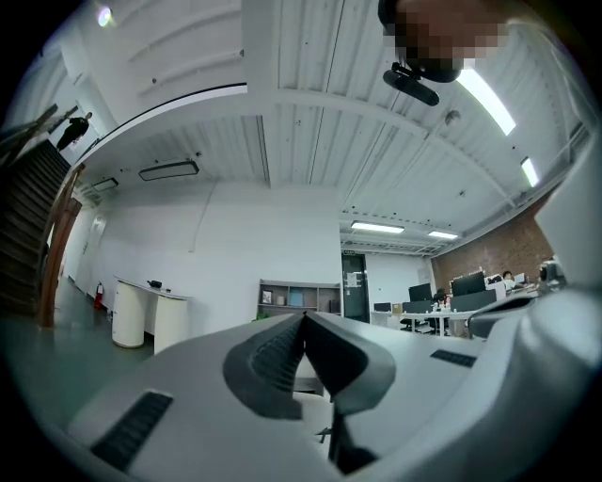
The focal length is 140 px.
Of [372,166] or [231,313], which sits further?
[372,166]

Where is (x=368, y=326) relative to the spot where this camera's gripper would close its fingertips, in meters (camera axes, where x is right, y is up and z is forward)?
(0.034, 0.001, -0.033)

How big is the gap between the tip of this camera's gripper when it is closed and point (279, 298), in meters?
1.434

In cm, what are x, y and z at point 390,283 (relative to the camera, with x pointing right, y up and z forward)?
(301.2, -137.5, 418.6)

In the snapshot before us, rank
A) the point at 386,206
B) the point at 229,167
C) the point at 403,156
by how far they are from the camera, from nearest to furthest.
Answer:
1. the point at 403,156
2. the point at 229,167
3. the point at 386,206

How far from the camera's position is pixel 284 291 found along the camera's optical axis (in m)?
1.522

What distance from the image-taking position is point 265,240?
1.745 m

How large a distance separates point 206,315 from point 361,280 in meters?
4.257

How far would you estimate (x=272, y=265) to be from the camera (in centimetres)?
163.4

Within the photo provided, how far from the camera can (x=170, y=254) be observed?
1555mm

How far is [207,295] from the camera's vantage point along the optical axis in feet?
4.715

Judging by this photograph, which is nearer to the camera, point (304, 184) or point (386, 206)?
point (304, 184)

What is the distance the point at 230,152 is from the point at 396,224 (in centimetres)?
352.1

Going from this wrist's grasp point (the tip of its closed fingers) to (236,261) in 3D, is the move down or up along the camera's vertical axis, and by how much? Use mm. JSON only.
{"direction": "down", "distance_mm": 169}

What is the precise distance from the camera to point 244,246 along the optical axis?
169.4cm

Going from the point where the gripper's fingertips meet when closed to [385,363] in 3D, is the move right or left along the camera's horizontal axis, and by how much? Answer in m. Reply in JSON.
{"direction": "right", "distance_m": 0.029}

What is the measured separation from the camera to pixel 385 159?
1626mm

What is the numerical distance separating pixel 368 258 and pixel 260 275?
398.7cm

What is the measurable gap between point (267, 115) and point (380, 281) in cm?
497.1

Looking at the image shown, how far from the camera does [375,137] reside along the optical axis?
1373 millimetres

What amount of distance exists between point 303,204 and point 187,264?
1.773 meters

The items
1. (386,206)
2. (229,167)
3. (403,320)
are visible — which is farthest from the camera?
(403,320)

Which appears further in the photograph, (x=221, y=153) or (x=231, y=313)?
(x=221, y=153)

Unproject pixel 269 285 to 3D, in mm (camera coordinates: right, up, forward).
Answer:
(-352, -479, 1523)

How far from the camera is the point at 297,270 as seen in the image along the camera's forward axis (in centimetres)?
163.9

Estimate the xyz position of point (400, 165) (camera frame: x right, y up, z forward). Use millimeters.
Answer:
(1442, 1132, 1656)

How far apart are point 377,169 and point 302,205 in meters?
1.254
